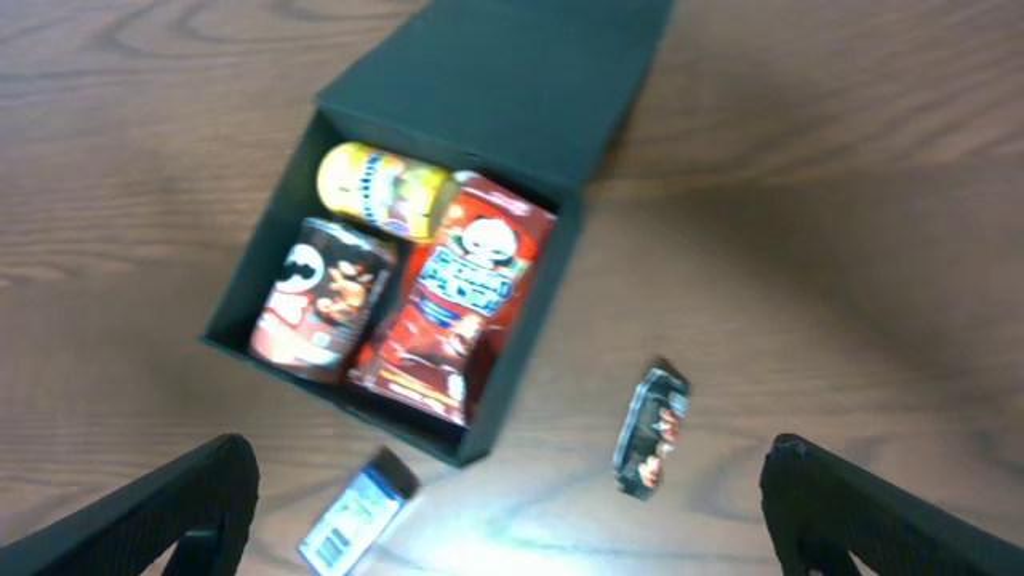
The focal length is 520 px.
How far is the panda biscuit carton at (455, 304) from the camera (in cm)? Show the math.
True size ≈ 13.7 cm
Edges: (407, 402), (511, 193)
Size in the image = √((511 - 407)² + (402 - 193)²) = 233 px
Depth = focal length × true size / size in the image = 520 × 13.7 / 233 = 30.6 cm
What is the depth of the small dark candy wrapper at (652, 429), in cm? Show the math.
True size ≈ 3.4 cm
Edges: (626, 419), (675, 438)
Size in the image = √((675 - 626)² + (438 - 419)²) = 53 px
Depth = focal length × true size / size in the image = 520 × 3.4 / 53 = 33.4 cm
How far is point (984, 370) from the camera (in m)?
0.330
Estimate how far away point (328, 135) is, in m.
0.367
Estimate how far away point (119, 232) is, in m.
0.464
